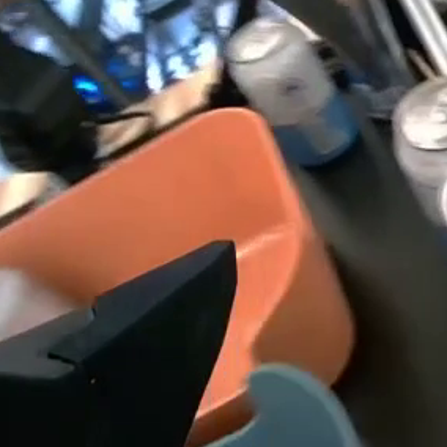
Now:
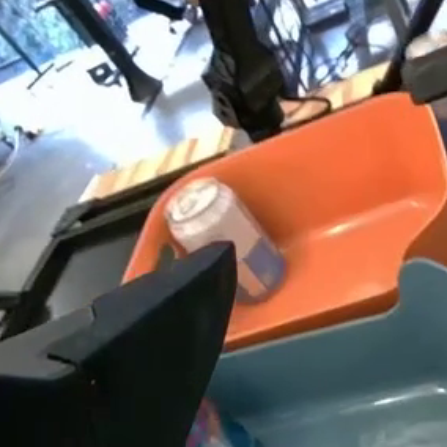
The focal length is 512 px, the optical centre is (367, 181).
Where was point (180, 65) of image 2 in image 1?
hidden
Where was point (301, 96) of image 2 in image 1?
[122, 114]
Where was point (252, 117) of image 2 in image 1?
[56, 154]
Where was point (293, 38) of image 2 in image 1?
[134, 30]
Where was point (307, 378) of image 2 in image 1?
out of view
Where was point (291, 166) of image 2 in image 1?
[103, 221]
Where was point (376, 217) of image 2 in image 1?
hidden
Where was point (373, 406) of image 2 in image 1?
out of view
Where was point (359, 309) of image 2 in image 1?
[210, 427]
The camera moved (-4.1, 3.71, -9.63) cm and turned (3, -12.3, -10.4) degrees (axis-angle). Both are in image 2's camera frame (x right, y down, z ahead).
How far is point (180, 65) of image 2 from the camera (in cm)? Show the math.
Match in image 1: hidden, so can't triangulate
Depth ≈ 388.8 cm
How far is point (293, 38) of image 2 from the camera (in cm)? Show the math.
Match in image 1: (134, 30)
Lens distortion: small
With the camera's turn undone = (134, 30) rotated by (-3, 12.3, 10.4) degrees = (284, 40)
Disparity in x = 284 - 293 = -9 px, too small to triangulate
Depth ≈ 279.8 cm
